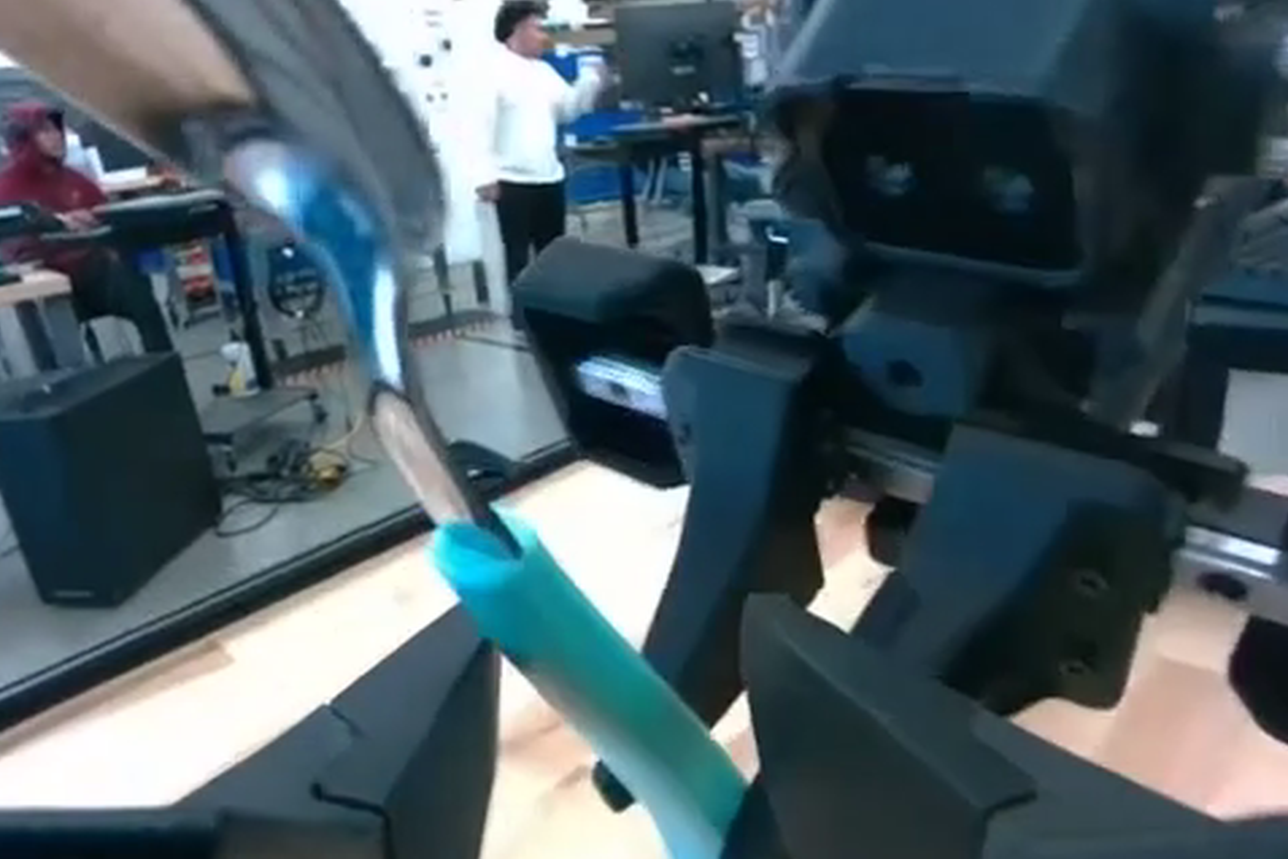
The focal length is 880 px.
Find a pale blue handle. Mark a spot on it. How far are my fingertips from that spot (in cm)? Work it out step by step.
Where the fingertips would meet: at (626, 631), depth: about 11.0 cm
Pale blue handle: at (533, 614), depth: about 9.2 cm
Forward = object depth - fingertip depth = 9.2 - 11.0 = -1.8 cm
Right of the fingertips: about -1.1 cm
Down from the fingertips: about -0.5 cm
Distance = sqrt(forward^2 + right^2 + down^2) = sqrt((-1.8)^2 + (-1.1)^2 + (-0.5)^2) = 2.2 cm
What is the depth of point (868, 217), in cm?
14.8
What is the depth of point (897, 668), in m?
0.083
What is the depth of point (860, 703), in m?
0.075
